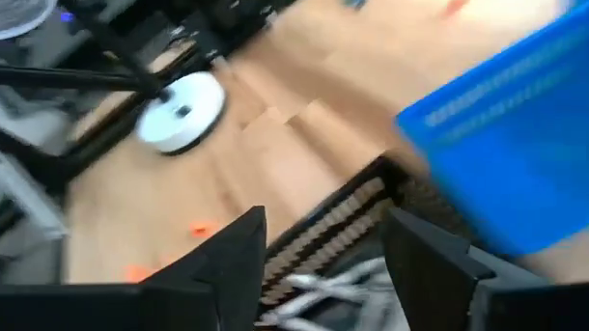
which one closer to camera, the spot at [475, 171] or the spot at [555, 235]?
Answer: spot at [555, 235]
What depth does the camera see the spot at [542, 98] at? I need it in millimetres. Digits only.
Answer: 232
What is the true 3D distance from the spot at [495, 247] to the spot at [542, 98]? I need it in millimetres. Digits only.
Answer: 151
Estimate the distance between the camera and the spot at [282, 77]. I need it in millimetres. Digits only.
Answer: 400
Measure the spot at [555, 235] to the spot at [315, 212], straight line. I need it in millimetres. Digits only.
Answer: 131
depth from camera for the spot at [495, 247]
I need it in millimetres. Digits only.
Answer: 150
